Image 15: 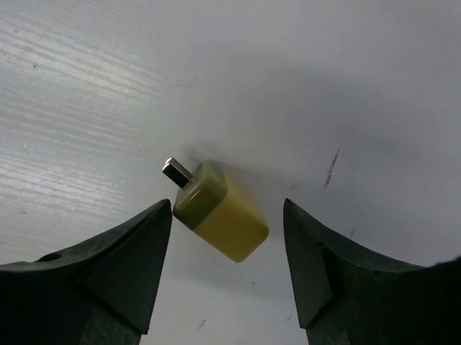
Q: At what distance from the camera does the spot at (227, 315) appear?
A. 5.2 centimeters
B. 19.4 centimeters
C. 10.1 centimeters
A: B
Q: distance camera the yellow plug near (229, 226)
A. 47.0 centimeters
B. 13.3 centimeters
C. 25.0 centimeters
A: B
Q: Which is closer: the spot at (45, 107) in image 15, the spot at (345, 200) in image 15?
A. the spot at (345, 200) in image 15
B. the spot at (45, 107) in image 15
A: B
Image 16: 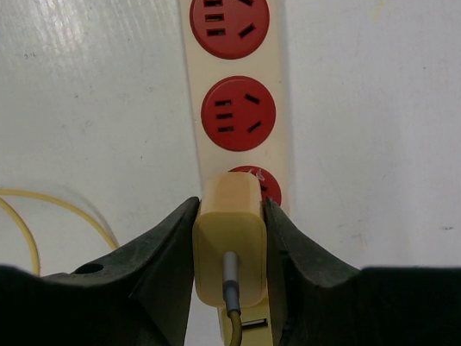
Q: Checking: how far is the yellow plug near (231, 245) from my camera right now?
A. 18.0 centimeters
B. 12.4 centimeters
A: B
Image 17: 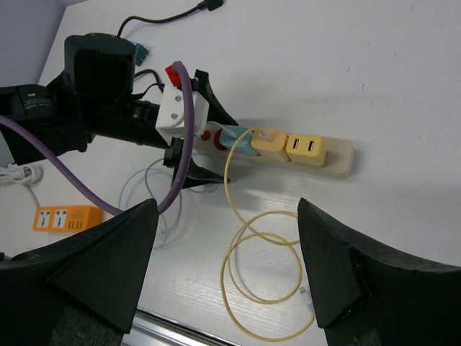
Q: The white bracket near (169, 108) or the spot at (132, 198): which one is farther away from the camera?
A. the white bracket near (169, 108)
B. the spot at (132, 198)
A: B
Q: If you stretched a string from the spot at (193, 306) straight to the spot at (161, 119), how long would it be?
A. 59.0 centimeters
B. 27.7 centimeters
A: B
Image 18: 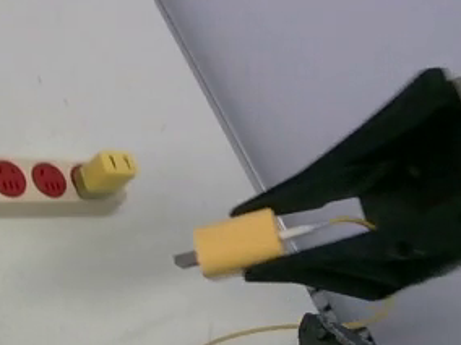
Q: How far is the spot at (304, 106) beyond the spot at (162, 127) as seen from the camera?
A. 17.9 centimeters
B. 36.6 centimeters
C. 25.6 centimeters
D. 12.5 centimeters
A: D
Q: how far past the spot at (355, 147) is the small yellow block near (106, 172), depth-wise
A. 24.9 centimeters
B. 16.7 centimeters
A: A
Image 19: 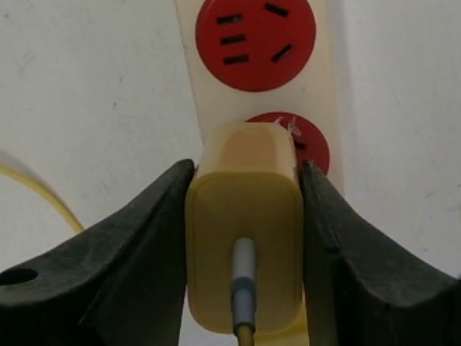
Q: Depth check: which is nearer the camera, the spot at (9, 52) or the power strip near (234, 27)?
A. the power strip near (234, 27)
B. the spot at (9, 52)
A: A
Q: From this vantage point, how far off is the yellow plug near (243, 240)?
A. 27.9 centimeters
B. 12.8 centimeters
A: B
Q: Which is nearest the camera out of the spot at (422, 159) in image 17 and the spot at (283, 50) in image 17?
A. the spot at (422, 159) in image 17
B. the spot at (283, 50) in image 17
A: A
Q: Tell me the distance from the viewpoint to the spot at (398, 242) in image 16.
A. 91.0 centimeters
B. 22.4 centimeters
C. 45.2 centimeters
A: B
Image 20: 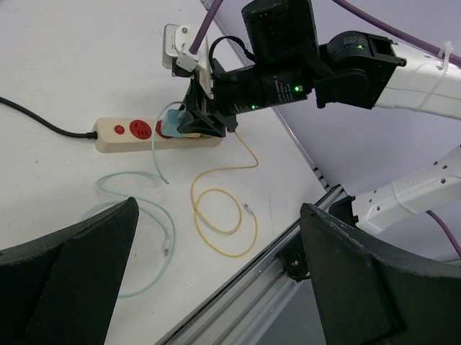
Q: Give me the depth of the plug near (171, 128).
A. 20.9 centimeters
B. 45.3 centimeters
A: B
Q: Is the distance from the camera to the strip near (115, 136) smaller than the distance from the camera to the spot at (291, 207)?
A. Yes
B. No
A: A
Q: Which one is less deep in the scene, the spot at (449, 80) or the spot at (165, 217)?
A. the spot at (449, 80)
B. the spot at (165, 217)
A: A
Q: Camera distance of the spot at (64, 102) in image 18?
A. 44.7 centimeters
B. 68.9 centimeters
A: B
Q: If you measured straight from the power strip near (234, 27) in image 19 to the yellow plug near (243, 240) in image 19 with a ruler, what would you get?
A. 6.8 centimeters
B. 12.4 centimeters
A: A
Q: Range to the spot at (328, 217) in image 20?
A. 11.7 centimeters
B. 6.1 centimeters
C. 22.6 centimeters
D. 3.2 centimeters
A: A
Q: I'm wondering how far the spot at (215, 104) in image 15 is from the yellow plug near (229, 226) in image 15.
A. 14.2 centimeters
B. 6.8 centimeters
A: B
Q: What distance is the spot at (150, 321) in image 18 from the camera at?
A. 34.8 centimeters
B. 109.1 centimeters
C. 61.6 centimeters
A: C
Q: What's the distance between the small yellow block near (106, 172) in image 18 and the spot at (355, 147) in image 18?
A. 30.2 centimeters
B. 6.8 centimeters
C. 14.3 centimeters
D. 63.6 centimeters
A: A
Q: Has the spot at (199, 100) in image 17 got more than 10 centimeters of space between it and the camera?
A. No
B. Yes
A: B
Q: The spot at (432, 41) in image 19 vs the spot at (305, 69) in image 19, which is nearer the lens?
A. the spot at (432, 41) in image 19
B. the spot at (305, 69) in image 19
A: B
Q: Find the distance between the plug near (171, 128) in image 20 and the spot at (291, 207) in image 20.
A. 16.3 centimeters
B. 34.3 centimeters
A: B
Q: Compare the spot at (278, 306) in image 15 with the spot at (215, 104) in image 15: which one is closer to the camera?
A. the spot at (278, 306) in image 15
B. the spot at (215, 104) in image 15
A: B
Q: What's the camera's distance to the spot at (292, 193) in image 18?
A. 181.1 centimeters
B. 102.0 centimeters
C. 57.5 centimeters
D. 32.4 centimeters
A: D
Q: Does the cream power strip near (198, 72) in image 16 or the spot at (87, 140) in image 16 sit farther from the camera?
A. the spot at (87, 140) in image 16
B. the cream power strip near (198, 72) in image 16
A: A
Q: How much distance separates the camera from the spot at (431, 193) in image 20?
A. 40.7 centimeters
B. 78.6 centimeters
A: A
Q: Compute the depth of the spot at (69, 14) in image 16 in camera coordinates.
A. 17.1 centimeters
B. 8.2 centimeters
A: A
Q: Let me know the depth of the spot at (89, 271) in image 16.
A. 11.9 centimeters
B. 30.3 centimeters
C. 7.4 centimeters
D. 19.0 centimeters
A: C
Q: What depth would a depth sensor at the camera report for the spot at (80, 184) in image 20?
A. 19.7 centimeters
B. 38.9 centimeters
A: B
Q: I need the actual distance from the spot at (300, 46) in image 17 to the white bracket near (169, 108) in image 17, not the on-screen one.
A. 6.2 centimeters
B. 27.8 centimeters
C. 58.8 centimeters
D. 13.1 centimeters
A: B
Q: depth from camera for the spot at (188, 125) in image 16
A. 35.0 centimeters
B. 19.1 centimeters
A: B
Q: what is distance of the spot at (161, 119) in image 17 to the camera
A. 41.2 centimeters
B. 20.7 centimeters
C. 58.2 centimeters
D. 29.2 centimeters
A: D
